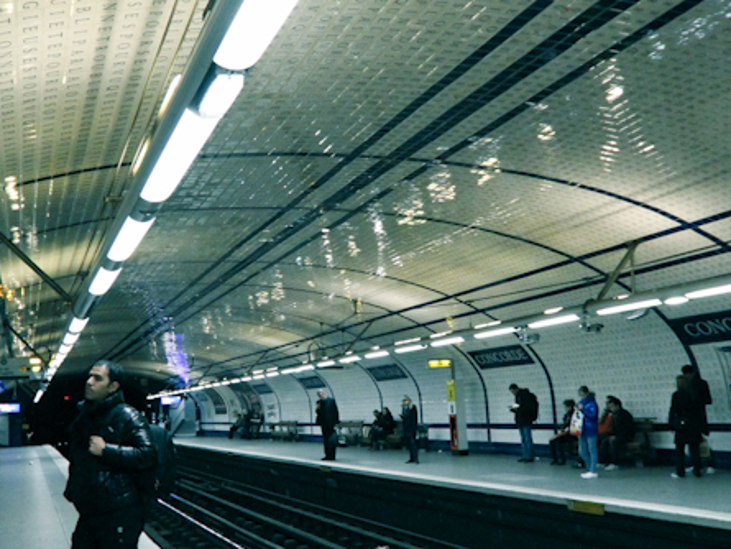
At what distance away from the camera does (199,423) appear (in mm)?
57292

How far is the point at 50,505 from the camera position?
15162 mm

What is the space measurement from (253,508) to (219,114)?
56.0 ft

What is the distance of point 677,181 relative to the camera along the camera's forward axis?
30.8ft

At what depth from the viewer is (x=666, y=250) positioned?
12.0 m

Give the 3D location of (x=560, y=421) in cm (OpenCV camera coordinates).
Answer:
(423, 317, 1917)

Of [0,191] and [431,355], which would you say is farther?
[431,355]

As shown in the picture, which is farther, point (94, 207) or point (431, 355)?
point (431, 355)

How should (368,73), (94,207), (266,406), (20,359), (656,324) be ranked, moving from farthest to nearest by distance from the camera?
1. (266,406)
2. (20,359)
3. (656,324)
4. (94,207)
5. (368,73)

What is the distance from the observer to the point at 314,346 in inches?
996

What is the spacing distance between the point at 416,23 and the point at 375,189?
14.2 ft

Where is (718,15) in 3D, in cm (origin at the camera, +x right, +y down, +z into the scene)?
(238, -175, 592)

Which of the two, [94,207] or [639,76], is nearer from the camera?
[639,76]

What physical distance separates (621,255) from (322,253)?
4.56 metres

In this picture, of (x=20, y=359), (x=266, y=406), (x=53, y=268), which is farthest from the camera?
(x=266, y=406)

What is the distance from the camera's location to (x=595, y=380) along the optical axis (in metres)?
17.9

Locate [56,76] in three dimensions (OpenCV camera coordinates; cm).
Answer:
(-201, -129, 569)

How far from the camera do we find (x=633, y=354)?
1638cm

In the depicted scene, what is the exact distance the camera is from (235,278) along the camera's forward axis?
1627 centimetres

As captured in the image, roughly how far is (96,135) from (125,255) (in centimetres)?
142

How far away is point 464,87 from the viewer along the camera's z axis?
23.5 ft

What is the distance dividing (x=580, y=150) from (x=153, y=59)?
179 inches

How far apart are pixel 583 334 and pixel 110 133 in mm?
11968
